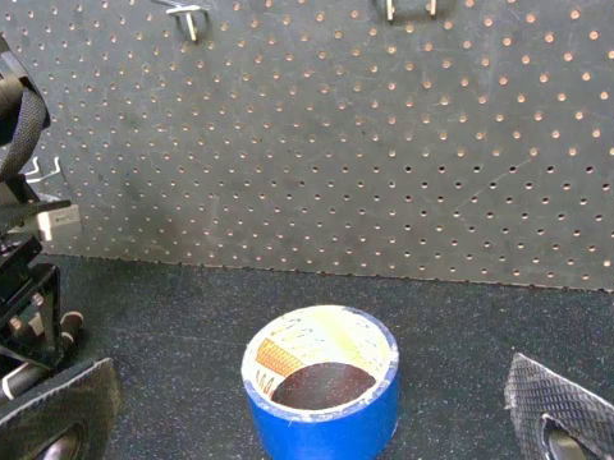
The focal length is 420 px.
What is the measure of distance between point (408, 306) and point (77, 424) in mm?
309

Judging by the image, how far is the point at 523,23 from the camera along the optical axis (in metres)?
0.279

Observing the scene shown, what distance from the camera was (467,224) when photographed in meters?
0.353

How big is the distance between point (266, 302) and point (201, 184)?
0.133 metres

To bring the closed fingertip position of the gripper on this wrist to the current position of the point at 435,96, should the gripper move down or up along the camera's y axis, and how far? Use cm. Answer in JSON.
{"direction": "up", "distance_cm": 13.2}

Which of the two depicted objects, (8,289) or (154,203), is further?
(154,203)

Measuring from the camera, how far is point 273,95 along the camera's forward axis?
1.154 ft

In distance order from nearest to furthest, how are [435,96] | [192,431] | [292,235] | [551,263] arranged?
1. [192,431]
2. [435,96]
3. [551,263]
4. [292,235]

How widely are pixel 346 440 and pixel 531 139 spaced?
0.815 ft

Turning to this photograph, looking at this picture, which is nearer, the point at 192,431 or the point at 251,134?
the point at 192,431

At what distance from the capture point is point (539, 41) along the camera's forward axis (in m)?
0.280

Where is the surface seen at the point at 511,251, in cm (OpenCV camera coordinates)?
(17.4, 1.8, 35.2)

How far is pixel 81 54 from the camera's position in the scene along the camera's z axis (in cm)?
38.2

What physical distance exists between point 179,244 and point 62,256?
16.6 cm

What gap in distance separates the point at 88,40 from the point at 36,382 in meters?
0.291

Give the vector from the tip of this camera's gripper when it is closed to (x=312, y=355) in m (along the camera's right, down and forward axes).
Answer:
(0.002, 0.059, 0.197)

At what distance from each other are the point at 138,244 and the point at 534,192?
0.401 m

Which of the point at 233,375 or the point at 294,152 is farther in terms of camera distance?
the point at 294,152

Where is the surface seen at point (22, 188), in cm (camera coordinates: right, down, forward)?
(-21.7, -3.2, 32.1)

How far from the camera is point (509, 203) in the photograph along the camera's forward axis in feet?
1.096

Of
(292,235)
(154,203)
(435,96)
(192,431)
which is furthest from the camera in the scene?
(154,203)

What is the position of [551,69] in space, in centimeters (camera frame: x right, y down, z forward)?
(17.0, -11.1, 28.5)

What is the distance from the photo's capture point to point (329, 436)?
0.213m

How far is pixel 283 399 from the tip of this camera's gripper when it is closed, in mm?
212

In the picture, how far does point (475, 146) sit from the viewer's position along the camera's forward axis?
323 mm

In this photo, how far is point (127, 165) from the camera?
428 millimetres

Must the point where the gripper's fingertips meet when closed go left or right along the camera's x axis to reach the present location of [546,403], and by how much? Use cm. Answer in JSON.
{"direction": "right", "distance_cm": 4.1}
